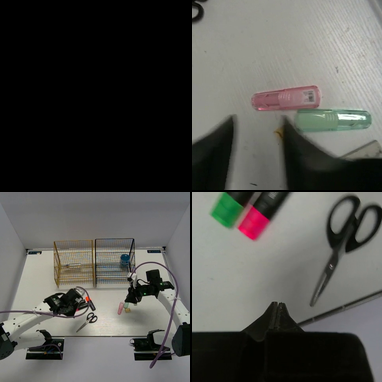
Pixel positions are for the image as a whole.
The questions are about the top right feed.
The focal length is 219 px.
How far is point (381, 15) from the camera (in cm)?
24.9
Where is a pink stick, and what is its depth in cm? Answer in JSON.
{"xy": [285, 98], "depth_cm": 26.3}
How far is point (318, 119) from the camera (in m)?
0.254
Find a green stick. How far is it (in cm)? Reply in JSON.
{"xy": [333, 119], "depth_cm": 24.9}
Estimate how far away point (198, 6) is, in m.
0.299
